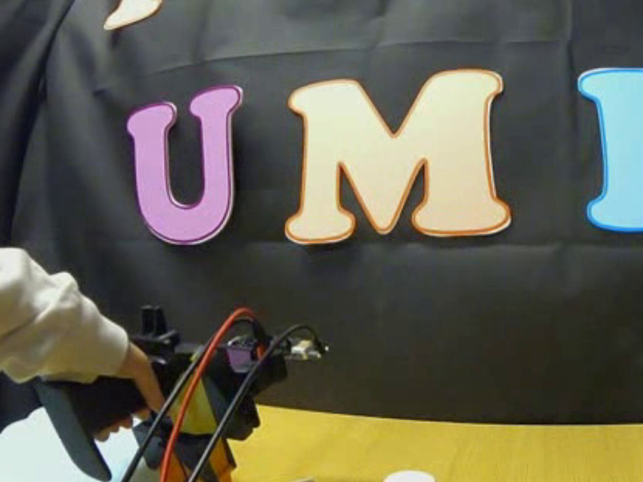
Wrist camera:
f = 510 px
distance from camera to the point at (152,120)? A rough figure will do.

Roughly 989 mm.

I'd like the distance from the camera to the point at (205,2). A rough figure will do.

Approximately 1037 mm.

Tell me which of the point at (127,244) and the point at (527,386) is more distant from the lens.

Looks like the point at (127,244).

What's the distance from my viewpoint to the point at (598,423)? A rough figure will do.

That's 660 mm.

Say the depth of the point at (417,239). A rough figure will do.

769 mm, roughly.

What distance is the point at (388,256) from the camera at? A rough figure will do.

786 mm, roughly.

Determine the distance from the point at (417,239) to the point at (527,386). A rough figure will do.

The distance is about 323 mm.

